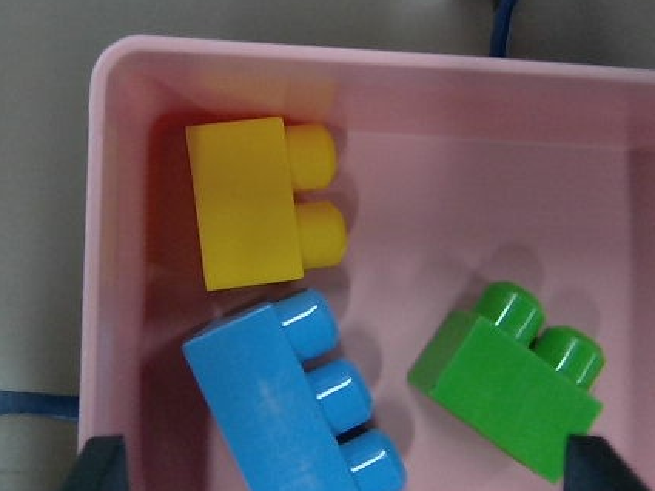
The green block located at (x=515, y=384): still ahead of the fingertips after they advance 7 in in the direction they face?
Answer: No.
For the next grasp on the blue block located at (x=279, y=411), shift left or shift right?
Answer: Left.
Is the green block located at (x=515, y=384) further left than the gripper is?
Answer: No.
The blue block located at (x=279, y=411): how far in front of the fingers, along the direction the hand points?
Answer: 109 mm.
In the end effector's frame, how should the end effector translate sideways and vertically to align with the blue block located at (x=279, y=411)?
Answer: 19 mm left, then 39 mm down.
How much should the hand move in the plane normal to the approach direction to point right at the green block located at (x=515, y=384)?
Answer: 74 mm right, then 33 mm down.
